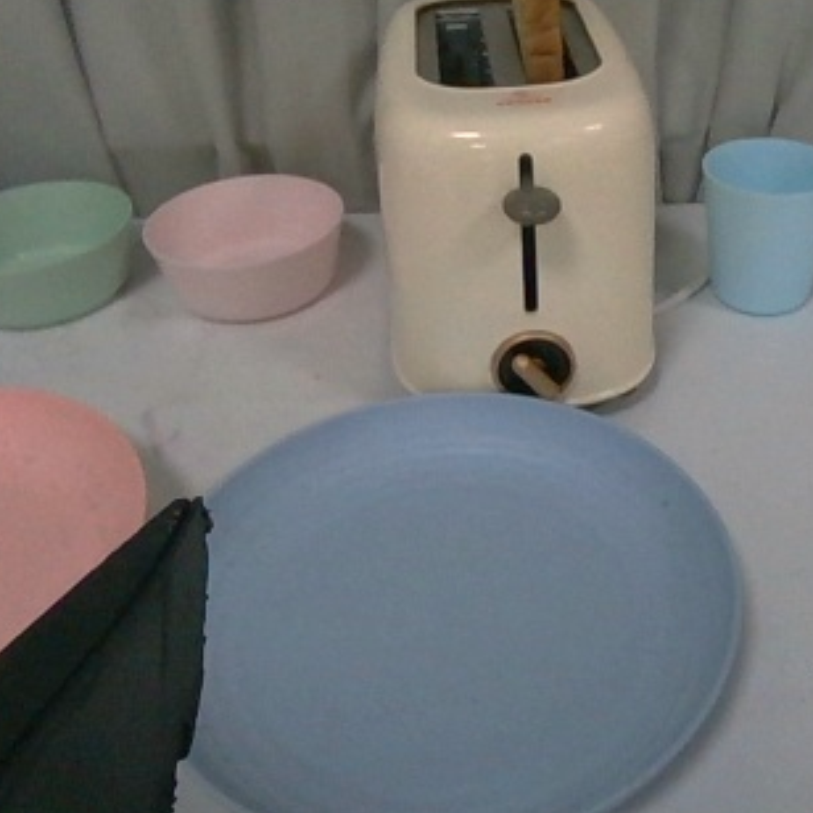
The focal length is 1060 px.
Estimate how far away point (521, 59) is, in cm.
53.0
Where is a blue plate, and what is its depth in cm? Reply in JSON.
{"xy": [476, 611], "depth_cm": 42.2}
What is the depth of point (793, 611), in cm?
42.2
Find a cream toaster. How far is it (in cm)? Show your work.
Location: (518, 183)
Edge pixels: (381, 196), (653, 196)
Apparent span = 653 - 381 = 272 px
True span: about 12.5 cm
Distance = focal length * true span / apparent span = 1060 * 12.5 / 272 = 48.7 cm
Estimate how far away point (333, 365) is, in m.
0.580
